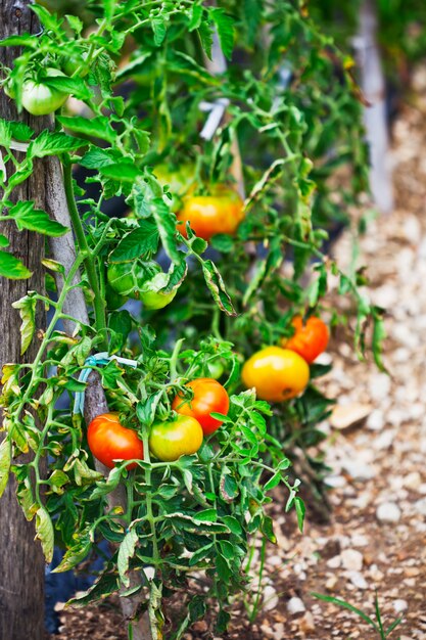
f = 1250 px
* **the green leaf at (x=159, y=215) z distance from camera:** 1.2 metres
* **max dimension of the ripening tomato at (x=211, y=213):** 0.1 metres
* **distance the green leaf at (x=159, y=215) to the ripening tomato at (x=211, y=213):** 0.4 metres
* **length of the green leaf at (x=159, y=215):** 0.1 metres
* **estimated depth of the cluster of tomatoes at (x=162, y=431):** 1.3 metres
